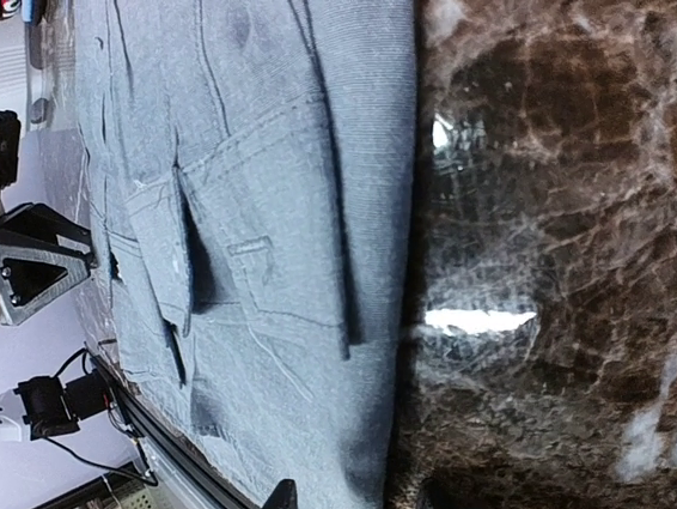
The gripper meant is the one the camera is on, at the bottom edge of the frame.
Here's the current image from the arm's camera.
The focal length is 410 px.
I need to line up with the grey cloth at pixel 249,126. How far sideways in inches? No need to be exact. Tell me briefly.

1in to the left or so.

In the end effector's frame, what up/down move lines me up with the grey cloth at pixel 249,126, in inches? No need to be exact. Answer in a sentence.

Shift 3in up.

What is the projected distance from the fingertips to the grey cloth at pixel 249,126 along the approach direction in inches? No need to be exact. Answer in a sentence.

It's 1in.

